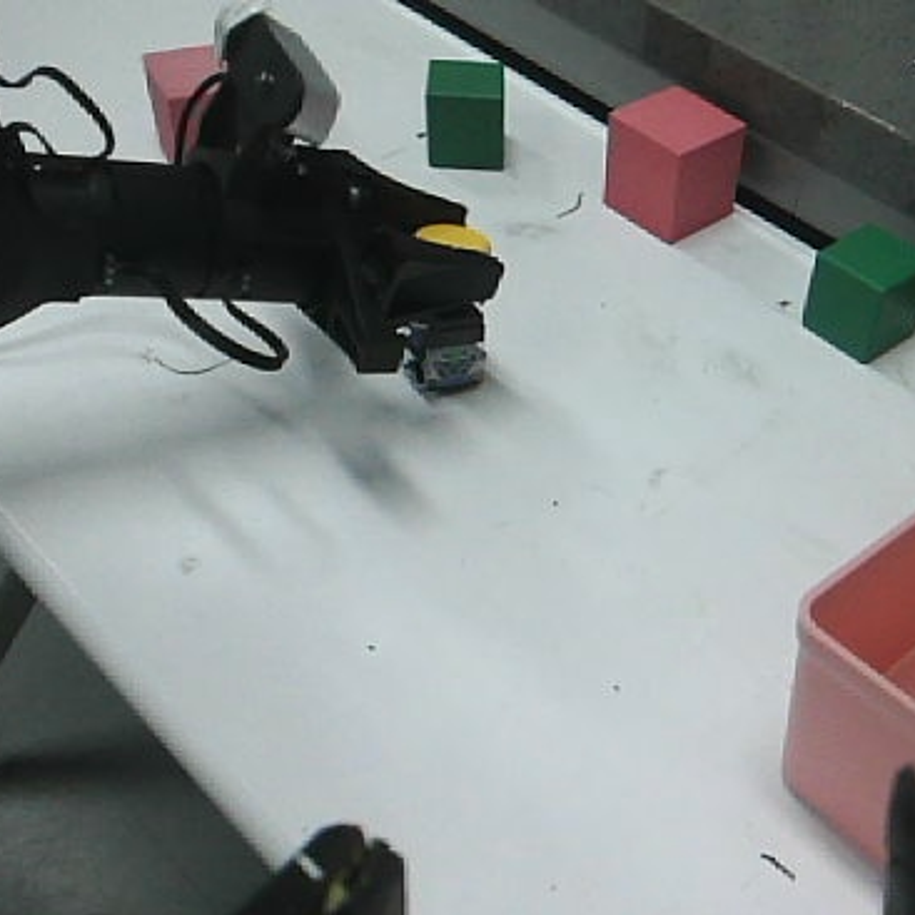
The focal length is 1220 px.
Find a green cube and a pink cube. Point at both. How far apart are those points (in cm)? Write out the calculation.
Green cube: pixel (873, 275), depth ≈ 66.0 cm
Pink cube: pixel (674, 163), depth ≈ 71.2 cm
Difference in the image plane ≈ 13.0 cm
Depth difference = 71.2 - 66.0 = 5.2 cm
Total distance = √(difference in the image plane² + depth difference²) = √(13.0² + 5.2²) = 14.0 cm
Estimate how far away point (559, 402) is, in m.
0.65
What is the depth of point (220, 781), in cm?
48.4
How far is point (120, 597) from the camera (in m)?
0.54
